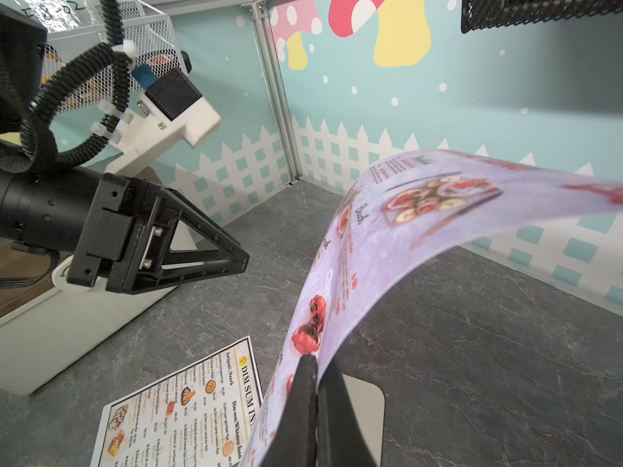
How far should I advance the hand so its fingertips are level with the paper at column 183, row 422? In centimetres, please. 12.9 centimetres
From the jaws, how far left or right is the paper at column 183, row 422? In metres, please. left 0.170 metres
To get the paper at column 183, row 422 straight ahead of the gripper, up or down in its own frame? down
